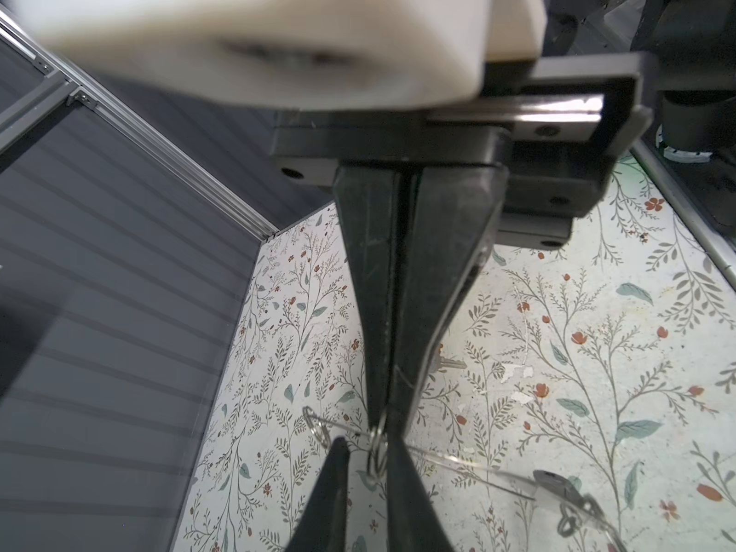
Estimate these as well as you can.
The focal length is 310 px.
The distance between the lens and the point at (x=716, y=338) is 23 centimeters.
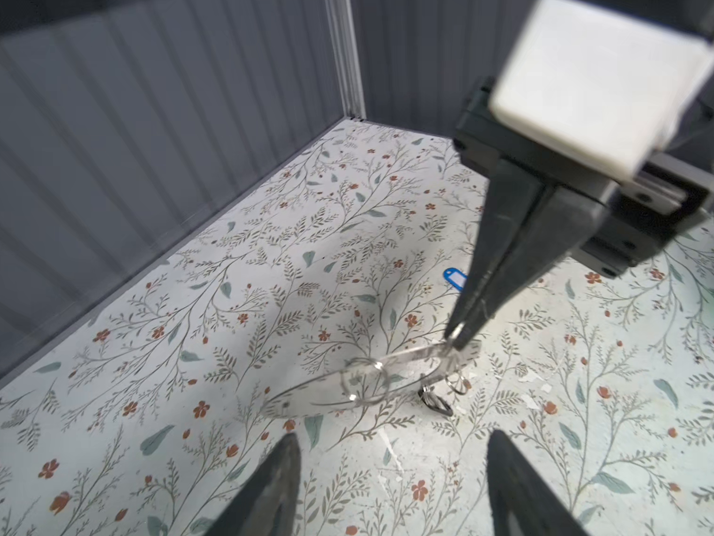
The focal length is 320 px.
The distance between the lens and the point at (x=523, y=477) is 7 centimeters.
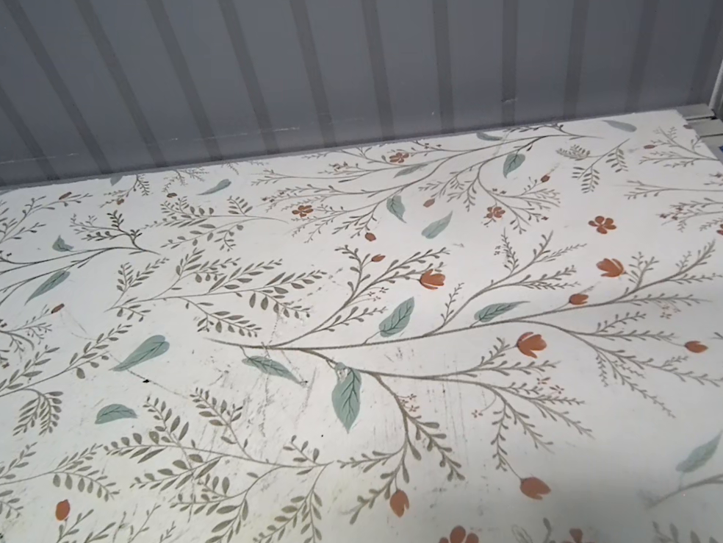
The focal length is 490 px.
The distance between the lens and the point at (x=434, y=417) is 23 centimeters.
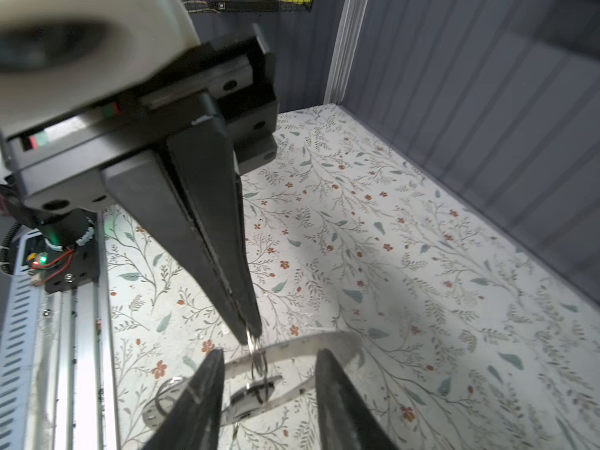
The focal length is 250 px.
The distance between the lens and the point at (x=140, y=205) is 8 centimeters.
